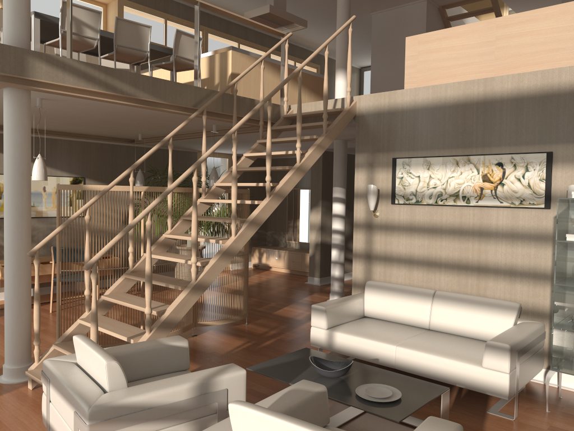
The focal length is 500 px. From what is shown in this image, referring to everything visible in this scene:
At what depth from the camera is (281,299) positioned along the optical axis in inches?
295

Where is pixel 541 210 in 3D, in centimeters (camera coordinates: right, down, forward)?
(221, -5, 431)

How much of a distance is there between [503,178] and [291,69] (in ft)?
14.1

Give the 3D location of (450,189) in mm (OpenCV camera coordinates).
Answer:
(1592, -253, 4828)

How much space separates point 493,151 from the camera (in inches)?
180

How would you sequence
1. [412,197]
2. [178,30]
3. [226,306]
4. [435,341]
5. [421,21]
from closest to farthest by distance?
[435,341], [412,197], [178,30], [226,306], [421,21]

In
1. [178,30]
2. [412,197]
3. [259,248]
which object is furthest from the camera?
[259,248]

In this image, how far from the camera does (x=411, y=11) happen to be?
903cm

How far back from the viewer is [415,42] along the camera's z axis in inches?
208

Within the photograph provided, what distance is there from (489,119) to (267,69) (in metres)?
3.79

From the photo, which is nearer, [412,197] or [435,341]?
[435,341]

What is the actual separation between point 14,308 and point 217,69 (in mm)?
4316

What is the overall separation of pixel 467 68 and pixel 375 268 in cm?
225

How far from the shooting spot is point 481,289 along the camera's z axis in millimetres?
4668

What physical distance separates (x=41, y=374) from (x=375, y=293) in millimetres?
3026

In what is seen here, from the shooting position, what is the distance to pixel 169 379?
269 centimetres

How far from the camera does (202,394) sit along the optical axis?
2675mm

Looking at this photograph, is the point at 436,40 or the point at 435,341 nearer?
the point at 435,341

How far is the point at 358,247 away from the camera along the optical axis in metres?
5.56

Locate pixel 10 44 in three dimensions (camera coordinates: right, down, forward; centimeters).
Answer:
(-222, -137, 399)

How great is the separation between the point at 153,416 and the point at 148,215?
1.56 meters

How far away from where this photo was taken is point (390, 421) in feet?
11.5
